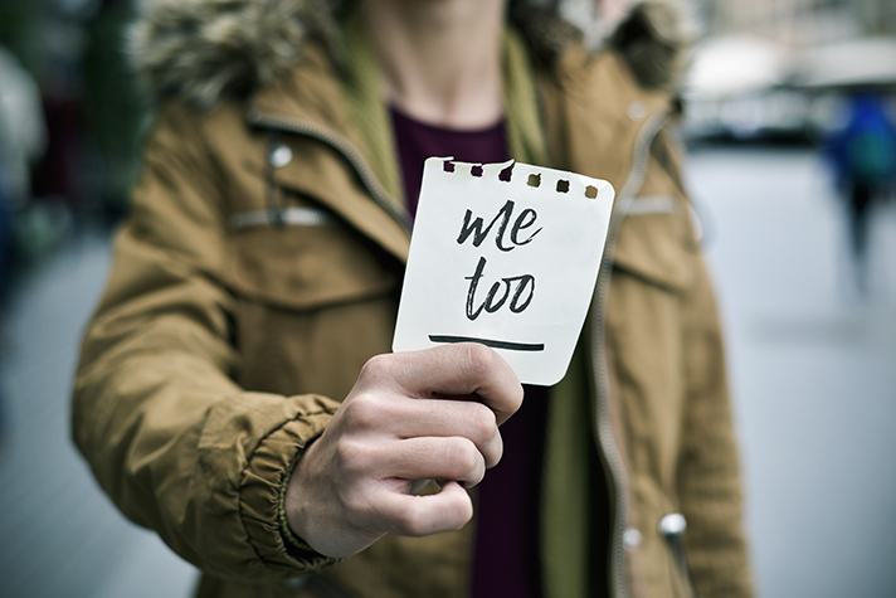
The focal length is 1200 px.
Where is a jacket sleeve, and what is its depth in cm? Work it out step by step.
Pixel: (186, 378)
Opposite edges: (160, 113), (220, 574)
Apparent size = √((220 − 160)² + (574 − 113)²) = 465 px
Physical size ≈ 27.6 cm
Distance = focal length × physical size ÷ apparent size = 1200 × 27.6 ÷ 465 = 71.2 cm
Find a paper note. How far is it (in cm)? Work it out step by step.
Pixel: (504, 263)
Opposite edges: (456, 341), (559, 170)
Apparent size = √((559 − 456)² + (341 − 170)²) = 200 px
Physical size ≈ 9.4 cm
Distance = focal length × physical size ÷ apparent size = 1200 × 9.4 ÷ 200 = 56.4 cm
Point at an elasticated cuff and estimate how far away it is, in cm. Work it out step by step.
Pixel: (272, 492)
Opposite edges: (271, 568), (317, 398)
Apparent size = √((317 − 271)² + (568 − 398)²) = 176 px
Physical size ≈ 9.0 cm
Distance = focal length × physical size ÷ apparent size = 1200 × 9.0 ÷ 176 = 61.4 cm
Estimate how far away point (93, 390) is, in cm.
74.8
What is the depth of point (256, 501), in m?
0.614
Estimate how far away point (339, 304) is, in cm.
78.5
